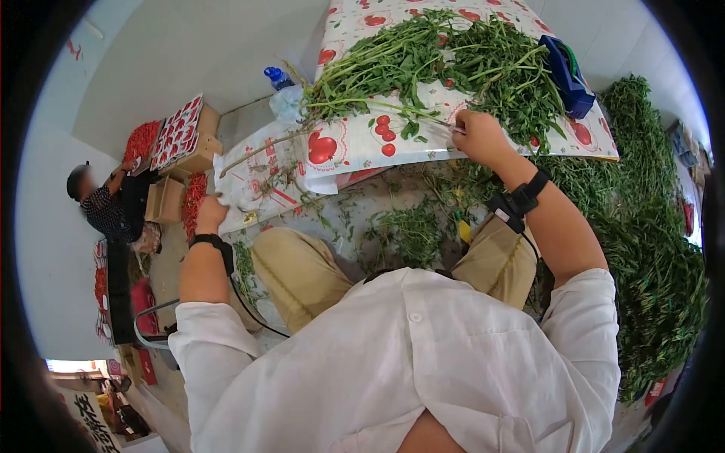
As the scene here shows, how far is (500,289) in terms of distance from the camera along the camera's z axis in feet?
1.231

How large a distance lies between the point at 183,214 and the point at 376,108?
1421mm

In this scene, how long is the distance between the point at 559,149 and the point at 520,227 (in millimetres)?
226

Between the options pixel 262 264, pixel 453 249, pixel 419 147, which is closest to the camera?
pixel 419 147

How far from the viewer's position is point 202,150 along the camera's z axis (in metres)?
0.997

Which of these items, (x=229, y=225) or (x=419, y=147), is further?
(x=229, y=225)

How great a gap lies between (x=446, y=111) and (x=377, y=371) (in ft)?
1.445

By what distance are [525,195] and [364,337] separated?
0.269 metres

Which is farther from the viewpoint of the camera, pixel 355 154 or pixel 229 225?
pixel 229 225

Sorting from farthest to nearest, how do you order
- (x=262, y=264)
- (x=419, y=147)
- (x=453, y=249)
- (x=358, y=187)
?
1. (x=358, y=187)
2. (x=453, y=249)
3. (x=262, y=264)
4. (x=419, y=147)

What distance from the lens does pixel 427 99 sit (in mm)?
404

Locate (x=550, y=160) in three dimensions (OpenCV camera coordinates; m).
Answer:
(0.726, -0.261, 0.675)

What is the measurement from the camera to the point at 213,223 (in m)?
0.382

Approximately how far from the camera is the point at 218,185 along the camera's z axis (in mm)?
1076

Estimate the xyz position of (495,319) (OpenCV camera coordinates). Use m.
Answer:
(0.136, 0.099, 0.204)

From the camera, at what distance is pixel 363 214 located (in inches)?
36.24

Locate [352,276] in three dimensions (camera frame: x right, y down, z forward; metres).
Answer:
(-0.052, 0.183, 0.827)

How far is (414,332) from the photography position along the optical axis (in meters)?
0.210

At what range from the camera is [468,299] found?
0.794 ft

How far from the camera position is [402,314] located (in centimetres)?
23.2

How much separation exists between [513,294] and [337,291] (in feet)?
1.173

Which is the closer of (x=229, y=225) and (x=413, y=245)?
(x=413, y=245)

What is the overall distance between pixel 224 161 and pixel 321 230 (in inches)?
29.72
